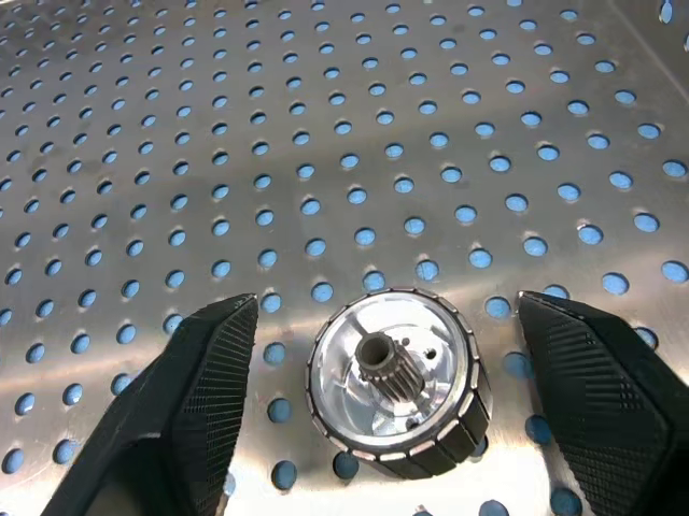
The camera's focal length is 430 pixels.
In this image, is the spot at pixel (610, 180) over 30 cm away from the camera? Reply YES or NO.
NO.
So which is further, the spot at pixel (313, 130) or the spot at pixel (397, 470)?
spot at pixel (313, 130)
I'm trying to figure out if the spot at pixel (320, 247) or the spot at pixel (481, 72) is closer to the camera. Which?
spot at pixel (320, 247)
